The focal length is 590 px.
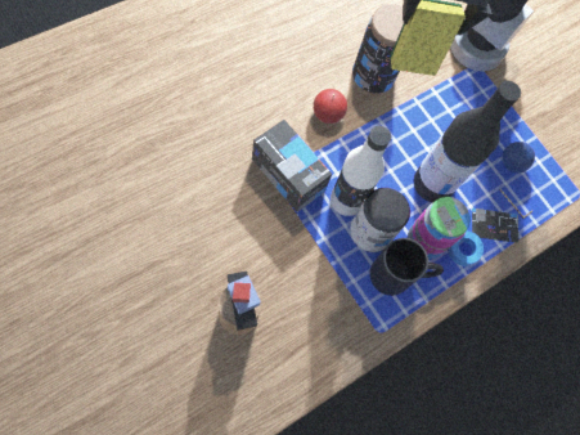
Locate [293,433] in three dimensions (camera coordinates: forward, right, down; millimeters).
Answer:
(1451, 10, 534)

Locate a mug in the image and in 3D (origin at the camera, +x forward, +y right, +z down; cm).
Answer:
(403, 265), at (97.1, 18.9, 8.1)

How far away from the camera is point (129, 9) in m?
1.094

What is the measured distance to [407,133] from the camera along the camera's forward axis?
1065 mm

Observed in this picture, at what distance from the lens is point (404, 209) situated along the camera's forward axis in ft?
2.922

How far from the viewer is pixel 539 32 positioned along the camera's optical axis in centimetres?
118.1

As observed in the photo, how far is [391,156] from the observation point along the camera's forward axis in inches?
41.13

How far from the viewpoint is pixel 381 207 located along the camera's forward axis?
88.7 centimetres

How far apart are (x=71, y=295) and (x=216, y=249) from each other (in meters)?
0.228

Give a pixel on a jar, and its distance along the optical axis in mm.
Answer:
(440, 225), 878 mm

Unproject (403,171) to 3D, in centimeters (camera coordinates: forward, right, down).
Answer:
(103.7, 20.1, -8.1)

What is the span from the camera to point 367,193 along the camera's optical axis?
0.911 metres

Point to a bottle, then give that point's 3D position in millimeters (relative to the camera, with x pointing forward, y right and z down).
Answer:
(464, 146), at (843, 253, -103)

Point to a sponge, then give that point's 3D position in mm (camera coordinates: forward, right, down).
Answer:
[427, 36], at (675, 158, -208)

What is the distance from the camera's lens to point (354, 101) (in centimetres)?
107.9
